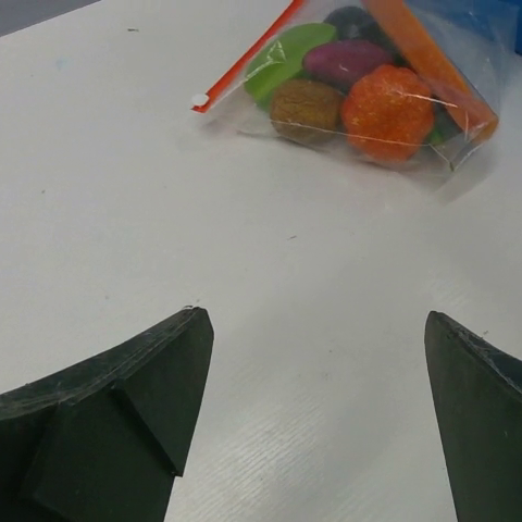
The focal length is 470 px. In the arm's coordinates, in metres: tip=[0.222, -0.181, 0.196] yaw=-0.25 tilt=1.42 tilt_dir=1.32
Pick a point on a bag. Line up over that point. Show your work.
Bag: pixel (367, 81)
Where the gripper would land: (315, 435)
Gap right in the picture ≈ 0.036 m
Gap up in the picture ≈ 0.271 m
Picture right, in the arm's axes = (cos(yaw), sin(yaw)) = (cos(-0.25), sin(-0.25)) = (0.969, -0.247)
Picture up, in the arm's axes = (-sin(yaw), cos(yaw)) = (0.247, 0.969)
Move = gap right × picture right + gap up × picture up = 0.036 × (0.969, -0.247) + 0.271 × (0.247, 0.969) = (0.102, 0.254) m
Target = tip + move = (0.222, -0.181) + (0.102, 0.254) = (0.324, 0.073) m
Length of the move = √(0.102² + 0.254²) = 0.274 m
Lined up already (within 0.02 m)? 0.274 ≥ 0.02, so no
